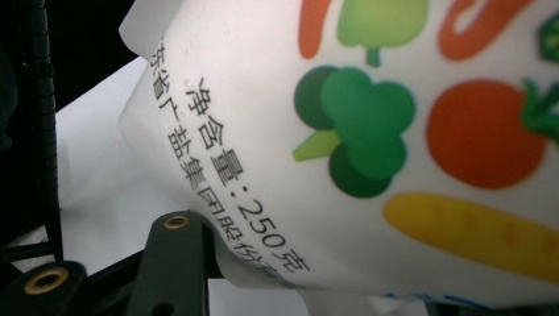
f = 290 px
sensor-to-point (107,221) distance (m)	0.189
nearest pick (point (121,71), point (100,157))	point (100,157)
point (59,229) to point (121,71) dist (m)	0.209
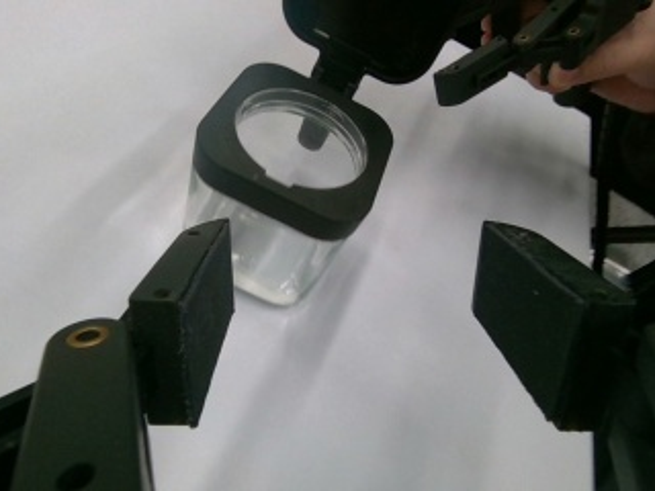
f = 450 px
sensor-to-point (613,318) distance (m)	0.071
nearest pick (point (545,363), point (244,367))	point (545,363)
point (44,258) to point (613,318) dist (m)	0.218
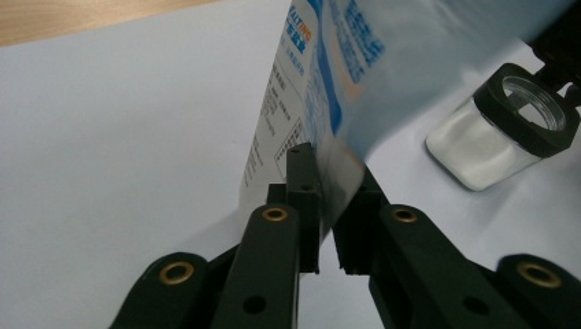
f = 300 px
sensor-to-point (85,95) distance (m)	0.223
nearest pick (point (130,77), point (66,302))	point (66,302)
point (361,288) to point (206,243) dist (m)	0.108
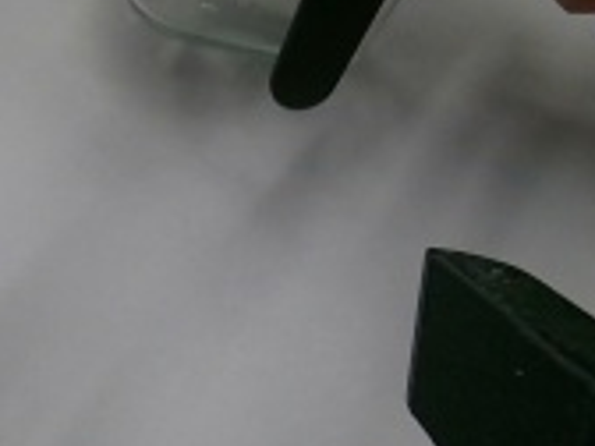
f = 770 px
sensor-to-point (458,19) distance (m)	0.310
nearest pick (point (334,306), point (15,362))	point (15,362)
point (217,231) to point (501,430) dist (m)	0.127
